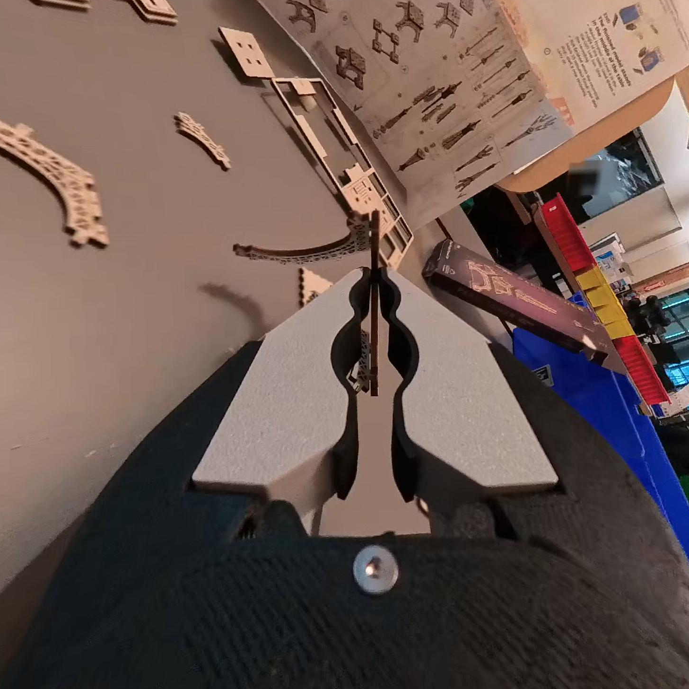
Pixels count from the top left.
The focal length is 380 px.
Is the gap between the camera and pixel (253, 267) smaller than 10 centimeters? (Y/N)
N

